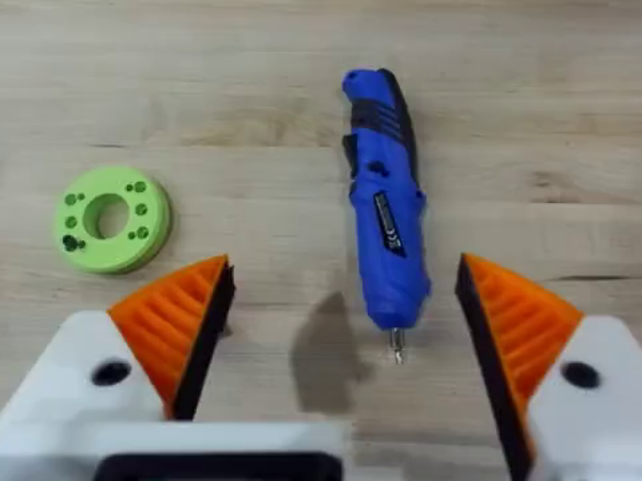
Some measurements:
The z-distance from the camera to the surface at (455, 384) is 357 mm.
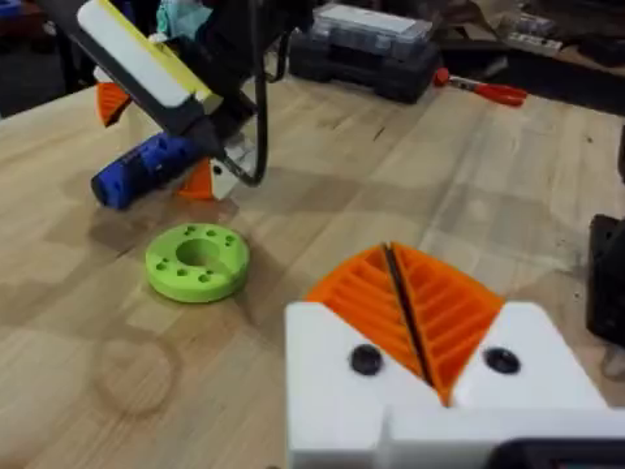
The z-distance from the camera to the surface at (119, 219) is 462 mm.
